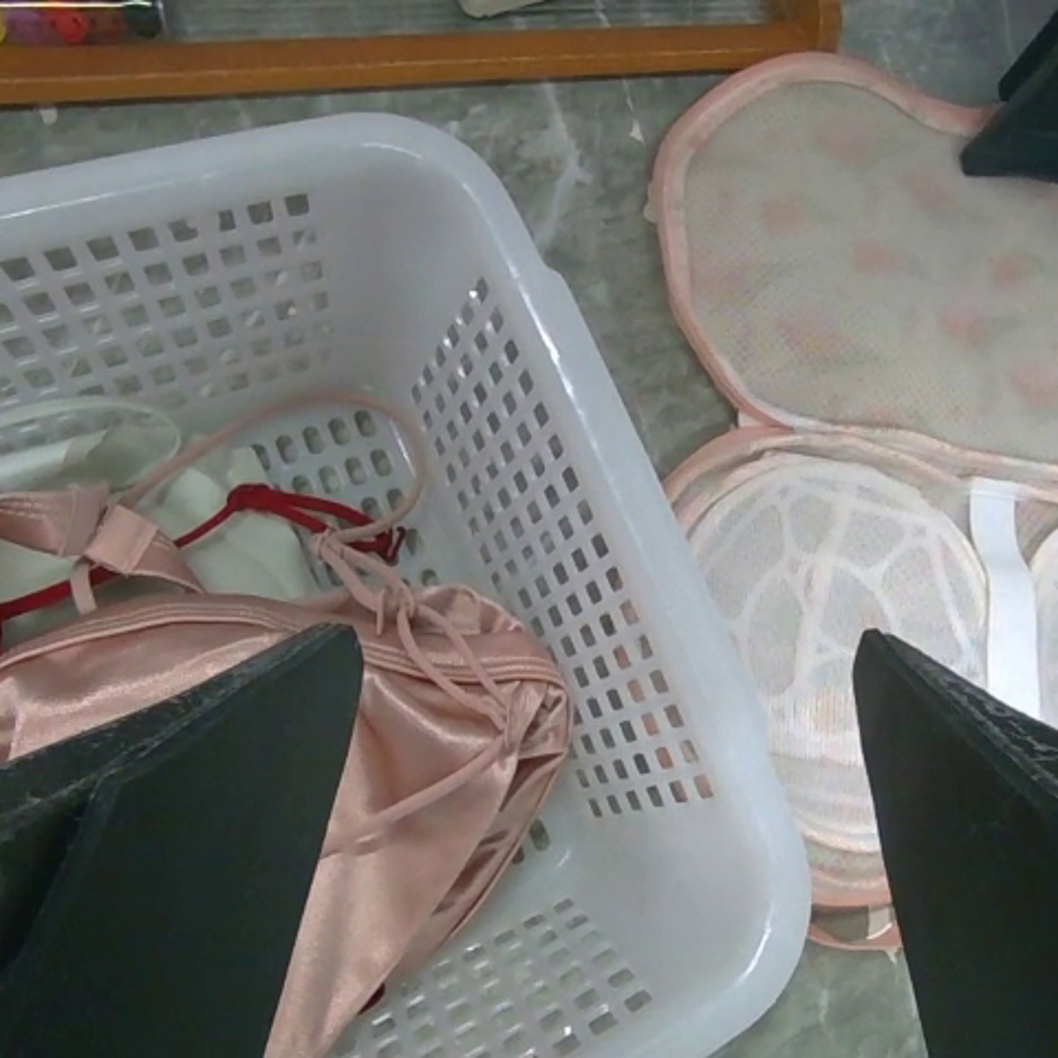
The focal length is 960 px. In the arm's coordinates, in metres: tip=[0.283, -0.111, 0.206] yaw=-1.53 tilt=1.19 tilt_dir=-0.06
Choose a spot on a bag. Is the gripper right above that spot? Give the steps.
Bag: pixel (461, 737)
Where the gripper would land: (506, 722)
Error right in the picture ≈ -0.012 m
Error up in the picture ≈ -0.006 m
Picture right, in the arm's axes = (cos(yaw), sin(yaw)) = (cos(-1.53), sin(-1.53)) = (0.041, -0.999)
Picture up, in the arm's axes = (-sin(yaw), cos(yaw)) = (0.999, 0.041)
Move = error right * picture right + error up * picture up = -0.012 * (0.041, -0.999) + (-0.006) * (0.999, 0.041) = (-0.006, 0.012) m
Target = tip + move = (0.283, -0.111) + (-0.006, 0.012) = (0.277, -0.099) m
Distance to move = sqrt((-0.006)^2 + 0.012^2) = 0.013 m
Lined up (within 0.02 m)? 0.013 < 0.02, so yes
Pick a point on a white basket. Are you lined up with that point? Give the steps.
White basket: pixel (188, 276)
Where the gripper would land: (506, 722)
Error right in the picture ≈ -0.098 m
Error up in the picture ≈ 0.121 m
Picture right, in the arm's axes = (cos(yaw), sin(yaw)) = (cos(-1.53), sin(-1.53)) = (0.041, -0.999)
Picture up, in the arm's axes = (-sin(yaw), cos(yaw)) = (0.999, 0.041)
Move = error right * picture right + error up * picture up = -0.098 * (0.041, -0.999) + 0.121 * (0.999, 0.041) = (0.117, 0.103) m
Target = tip + move = (0.283, -0.111) + (0.117, 0.103) = (0.400, -0.008) m
Distance to move = sqrt(0.117^2 + 0.103^2) = 0.156 m
Lined up (within 0.02 m)? 0.156 >= 0.02, so no
